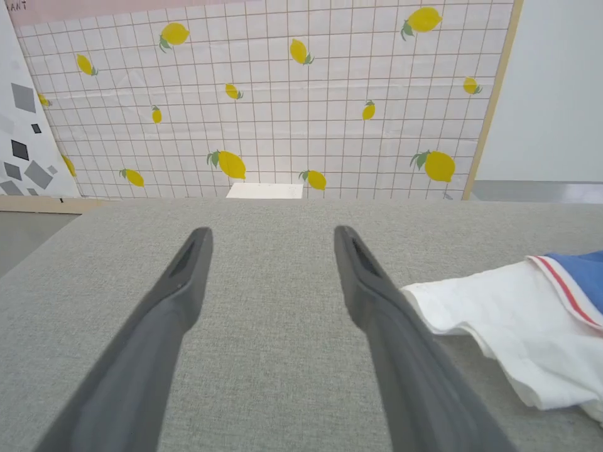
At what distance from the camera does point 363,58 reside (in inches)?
29.44

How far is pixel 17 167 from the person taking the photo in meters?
0.955

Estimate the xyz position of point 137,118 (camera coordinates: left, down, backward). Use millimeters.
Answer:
(485, -321, -841)

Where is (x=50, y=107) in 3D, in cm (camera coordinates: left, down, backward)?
(77.4, -37.0, -82.5)

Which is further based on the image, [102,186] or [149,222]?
[102,186]

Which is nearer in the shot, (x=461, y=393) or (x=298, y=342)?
(x=461, y=393)

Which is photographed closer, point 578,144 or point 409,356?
point 409,356

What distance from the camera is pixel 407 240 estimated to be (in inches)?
12.93

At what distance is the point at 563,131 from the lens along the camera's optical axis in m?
0.995

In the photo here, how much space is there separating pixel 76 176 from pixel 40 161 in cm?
14.0

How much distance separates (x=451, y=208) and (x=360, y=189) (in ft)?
1.809

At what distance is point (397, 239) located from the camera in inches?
13.00

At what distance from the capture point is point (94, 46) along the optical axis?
0.730m

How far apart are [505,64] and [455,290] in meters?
0.746

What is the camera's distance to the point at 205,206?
0.408m

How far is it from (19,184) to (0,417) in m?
1.231

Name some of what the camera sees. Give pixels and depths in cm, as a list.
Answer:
- lemon-patterned panel [267,94]: 79.8 cm

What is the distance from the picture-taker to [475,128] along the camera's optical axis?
83.4 cm
